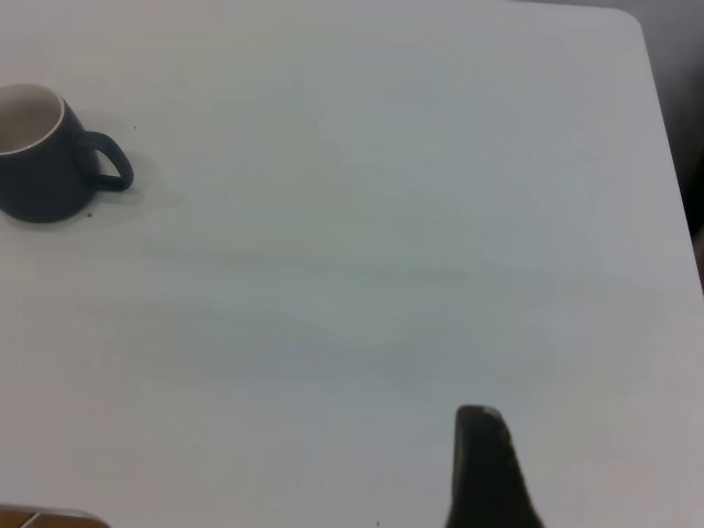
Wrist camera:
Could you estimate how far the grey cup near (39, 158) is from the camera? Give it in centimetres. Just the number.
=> 51.7
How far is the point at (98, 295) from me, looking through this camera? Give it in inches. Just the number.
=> 21.4
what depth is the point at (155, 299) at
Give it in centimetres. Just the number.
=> 54.3
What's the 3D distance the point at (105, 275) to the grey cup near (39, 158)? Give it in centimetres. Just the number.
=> 10.4
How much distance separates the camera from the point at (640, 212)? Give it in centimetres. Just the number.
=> 59.2
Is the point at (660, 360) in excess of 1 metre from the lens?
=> No
